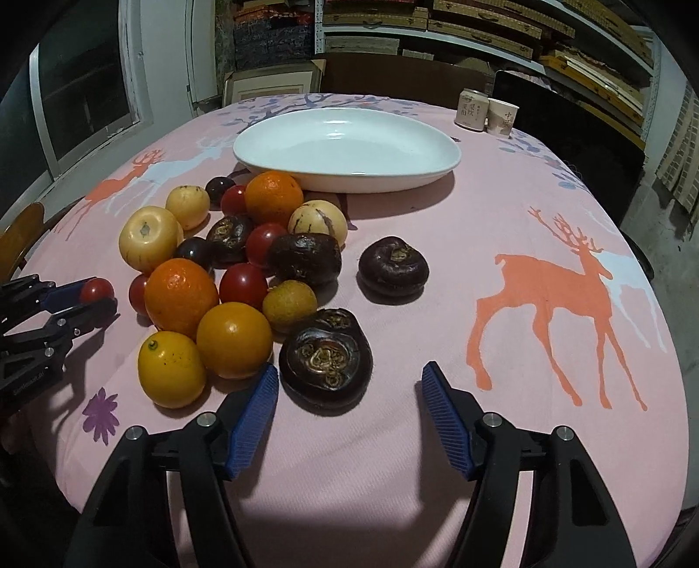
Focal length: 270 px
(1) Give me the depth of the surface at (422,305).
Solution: approximately 15.8 centimetres
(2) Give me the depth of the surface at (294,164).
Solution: approximately 26.1 centimetres
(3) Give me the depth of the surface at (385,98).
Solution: approximately 55.2 centimetres
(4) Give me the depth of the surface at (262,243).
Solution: approximately 15.7 centimetres
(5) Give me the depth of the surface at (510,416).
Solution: approximately 11.2 centimetres
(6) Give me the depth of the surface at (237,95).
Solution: approximately 116.5 centimetres
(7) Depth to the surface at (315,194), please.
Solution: approximately 22.5 centimetres
